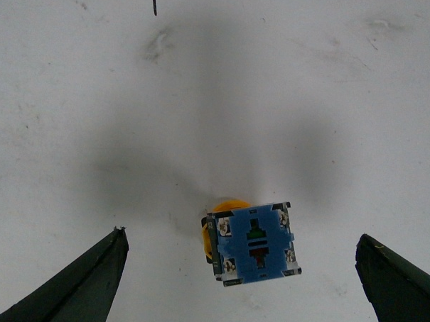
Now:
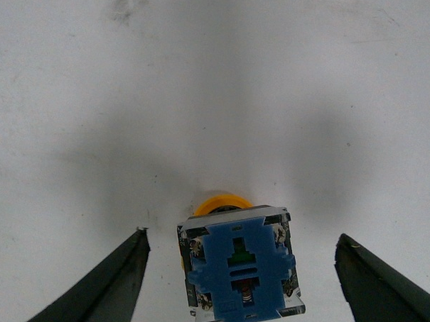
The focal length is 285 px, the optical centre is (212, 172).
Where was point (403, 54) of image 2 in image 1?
[374, 92]
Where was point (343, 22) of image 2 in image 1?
[327, 66]
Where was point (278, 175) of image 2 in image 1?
[276, 186]
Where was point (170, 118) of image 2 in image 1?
[189, 137]
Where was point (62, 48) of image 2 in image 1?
[103, 80]
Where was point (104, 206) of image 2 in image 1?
[132, 209]
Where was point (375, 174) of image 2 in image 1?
[355, 186]
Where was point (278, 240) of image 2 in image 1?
[281, 222]
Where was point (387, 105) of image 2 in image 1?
[363, 131]
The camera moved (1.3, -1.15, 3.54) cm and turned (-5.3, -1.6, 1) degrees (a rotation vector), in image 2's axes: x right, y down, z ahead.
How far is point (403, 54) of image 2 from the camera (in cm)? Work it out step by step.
Same point in image 1: (374, 92)
Lens distortion: small
Corrected for the turn = (374, 92) rotated by (5.3, 1.6, -1) degrees = (388, 58)
Parallax in x = 388 - 403 = -15 px
Pixels from centre = 388 - 212 = 176 px
Depth = (focal length * move right - pixels from centre * move ahead) / parallax = (285 * 1.3 - 176 * 3.54) / (-15) = (370.5 - 623.04) / (-15) = -252.54 / (-15) = 16.8 cm
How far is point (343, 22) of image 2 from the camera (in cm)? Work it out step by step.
Same point in image 1: (327, 66)
Lens distortion: small
Corrected for the turn = (327, 66) rotated by (5.3, 1.6, -1) degrees = (339, 31)
Parallax in y = 31 - 22 = 9 px, too small to triangulate
Depth ≈ 17.3 cm
